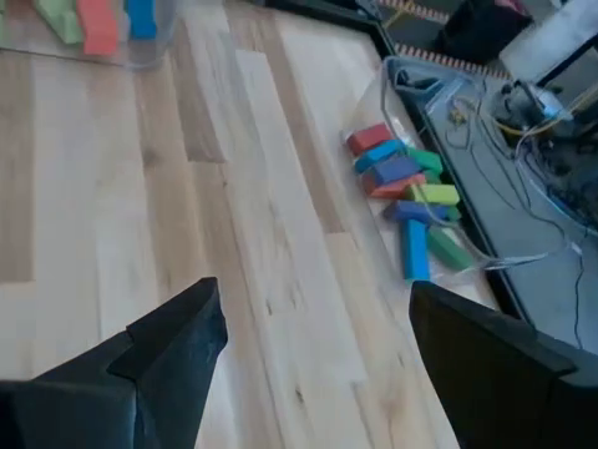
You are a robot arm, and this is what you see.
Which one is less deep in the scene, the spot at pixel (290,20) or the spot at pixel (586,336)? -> the spot at pixel (290,20)
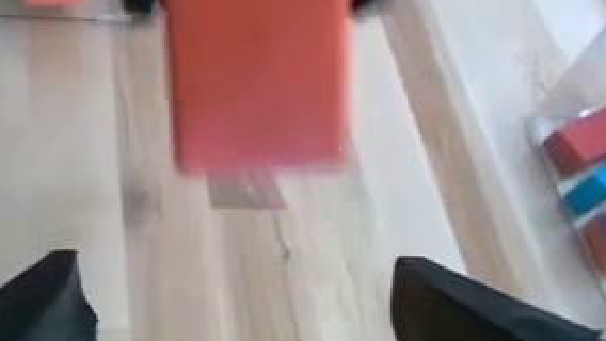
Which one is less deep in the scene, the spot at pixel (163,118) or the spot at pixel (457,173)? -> the spot at pixel (163,118)
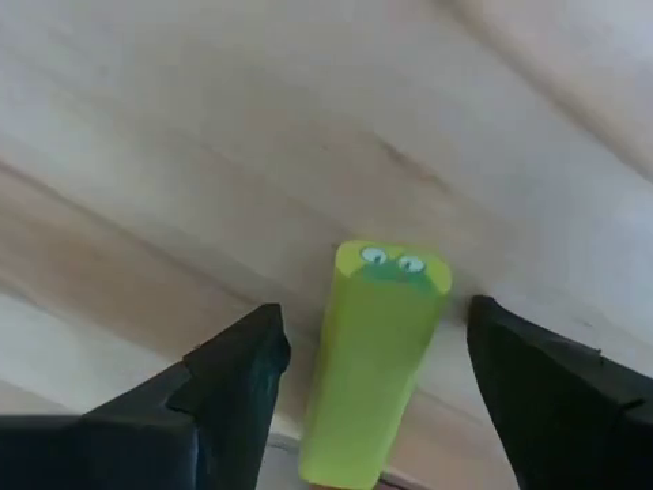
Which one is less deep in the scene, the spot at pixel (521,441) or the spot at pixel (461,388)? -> the spot at pixel (521,441)
